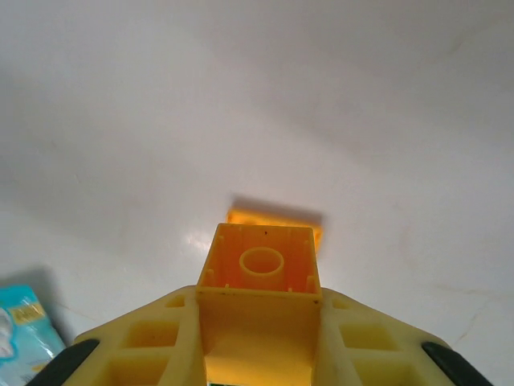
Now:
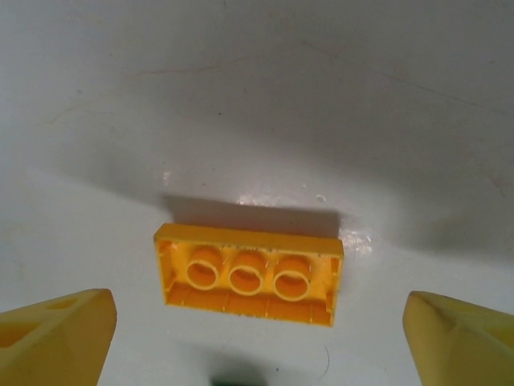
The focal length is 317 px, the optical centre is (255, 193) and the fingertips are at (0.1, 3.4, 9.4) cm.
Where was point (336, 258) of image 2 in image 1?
[318, 233]
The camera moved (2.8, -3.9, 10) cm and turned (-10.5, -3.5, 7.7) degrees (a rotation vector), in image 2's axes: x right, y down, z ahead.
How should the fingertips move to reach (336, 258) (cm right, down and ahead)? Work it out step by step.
Same point in image 1: (318, 233)
Lens distortion: small
With the camera's turn undone = (318, 233) rotated by (10.5, 3.5, -7.7) degrees = (339, 165)
Shift in y = 165 - 258 = -93 px
Pixels from centre = 165 - 193 = -28 px
Depth = (focal length * move down - pixels from centre * move ahead) / shift = (317 * (-3.9) - (-28) * 10) / (-93) = (-1236.3 - (-280)) / (-93) = -956.3 / (-93) = 10.3 cm
Right of the camera = (x - centre x) * depth / focal length = (336 - 255) * 10.3 / 317 = 2.6 cm
Down from the camera = (y - centre y) * depth / focal length = (258 - 193) * 10.3 / 317 = 2.1 cm
Offset = (right, down, depth) - fingertips = (2.6, 2.1, 10.3) - (0.1, 3.4, 9.4) = (2.5, -1.3, 0.9) cm
Between the fingers? maybe
